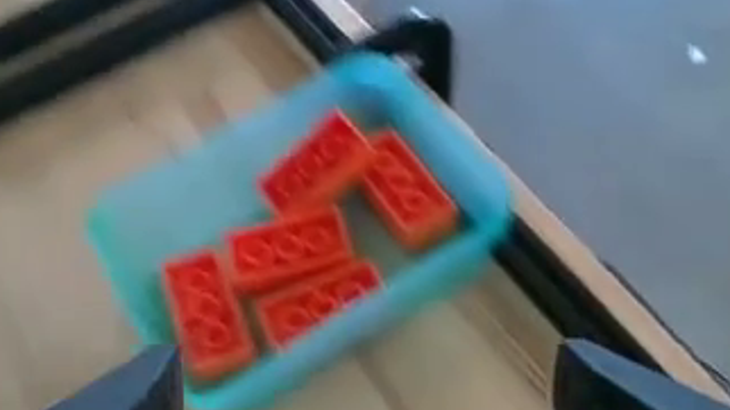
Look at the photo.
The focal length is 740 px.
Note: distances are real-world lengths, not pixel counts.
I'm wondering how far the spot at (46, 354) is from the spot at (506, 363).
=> approximately 0.244 metres
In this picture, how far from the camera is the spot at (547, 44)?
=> approximately 1.658 metres
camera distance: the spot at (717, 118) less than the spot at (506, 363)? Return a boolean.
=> false
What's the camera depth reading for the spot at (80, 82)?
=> approximately 0.488 metres
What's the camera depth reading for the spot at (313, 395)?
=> approximately 0.370 metres
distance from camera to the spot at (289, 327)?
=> approximately 0.365 metres
